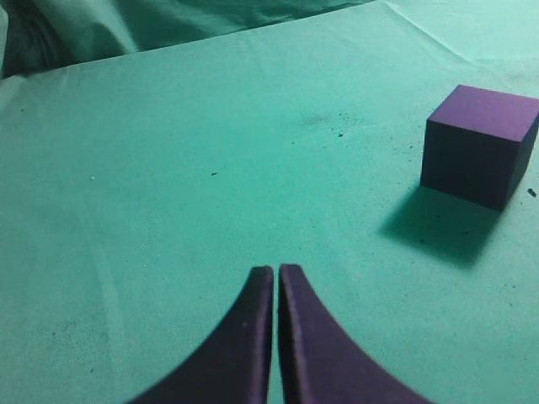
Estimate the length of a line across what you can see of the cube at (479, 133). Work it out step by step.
Physical size: about 8.2 cm
Edges: (460, 198), (493, 91)
Size in the image = sqrt((493 - 460)^2 + (198 - 91)^2) = 112 px
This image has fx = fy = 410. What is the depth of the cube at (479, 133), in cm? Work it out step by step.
Depth = focal length * physical size / size in the image = 410 * 8.2 / 112 = 30.0 cm
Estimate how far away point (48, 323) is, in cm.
29.4
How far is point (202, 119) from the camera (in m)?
0.481
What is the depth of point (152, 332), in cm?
27.3
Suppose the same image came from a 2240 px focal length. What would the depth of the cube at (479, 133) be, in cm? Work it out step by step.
Depth = focal length * physical size / size in the image = 2240 * 8.2 / 112 = 164.0 cm
